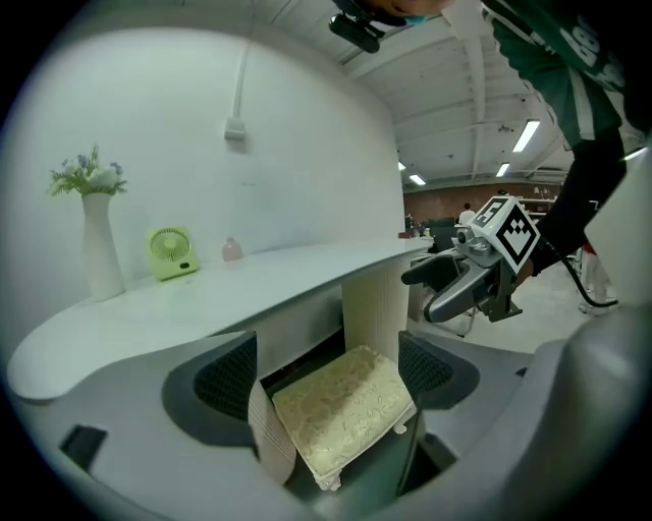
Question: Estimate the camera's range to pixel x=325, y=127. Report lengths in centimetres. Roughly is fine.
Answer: 90 cm

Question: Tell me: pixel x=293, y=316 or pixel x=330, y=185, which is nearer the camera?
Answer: pixel x=293, y=316

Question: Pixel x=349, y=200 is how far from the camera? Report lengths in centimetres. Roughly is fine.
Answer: 112 cm

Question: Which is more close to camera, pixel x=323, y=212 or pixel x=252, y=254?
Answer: pixel x=252, y=254

